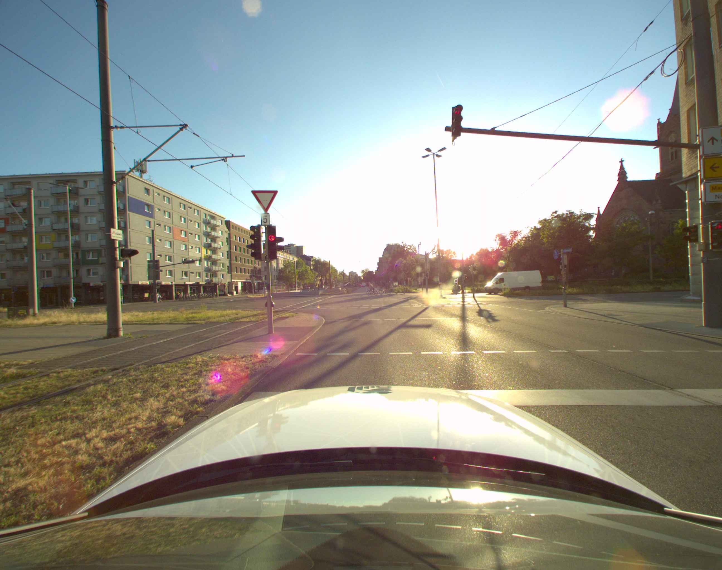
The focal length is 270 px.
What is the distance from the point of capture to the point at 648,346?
20.6ft

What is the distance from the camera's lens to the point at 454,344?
6.78m

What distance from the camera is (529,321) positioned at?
35.0 ft

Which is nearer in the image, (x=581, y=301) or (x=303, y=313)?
(x=303, y=313)

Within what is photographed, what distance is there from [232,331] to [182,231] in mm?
58390

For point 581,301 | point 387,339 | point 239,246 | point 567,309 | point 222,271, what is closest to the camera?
point 387,339

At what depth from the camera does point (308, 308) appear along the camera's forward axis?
60.9 ft

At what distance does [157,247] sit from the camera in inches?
1932

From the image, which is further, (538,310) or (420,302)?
(420,302)

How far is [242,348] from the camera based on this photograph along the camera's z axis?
6732 millimetres

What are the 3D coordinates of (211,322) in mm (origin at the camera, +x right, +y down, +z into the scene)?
(-7117, 1780, 12419)

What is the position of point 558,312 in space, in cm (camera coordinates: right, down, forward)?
(1007, 148, 1411)

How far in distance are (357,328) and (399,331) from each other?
1669mm

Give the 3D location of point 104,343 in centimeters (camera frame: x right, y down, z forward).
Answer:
(-777, 176, 804)

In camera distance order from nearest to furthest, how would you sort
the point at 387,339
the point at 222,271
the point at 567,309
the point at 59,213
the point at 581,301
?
1. the point at 387,339
2. the point at 567,309
3. the point at 581,301
4. the point at 59,213
5. the point at 222,271

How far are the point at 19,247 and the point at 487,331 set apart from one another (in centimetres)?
6799

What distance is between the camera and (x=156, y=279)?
4343 cm

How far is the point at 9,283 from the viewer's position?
43166mm

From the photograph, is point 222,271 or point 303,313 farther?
point 222,271

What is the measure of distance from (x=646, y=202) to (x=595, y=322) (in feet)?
261

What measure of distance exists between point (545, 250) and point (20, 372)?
217ft

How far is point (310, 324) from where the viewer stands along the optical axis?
10.5 metres

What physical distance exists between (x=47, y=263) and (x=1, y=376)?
58.6m
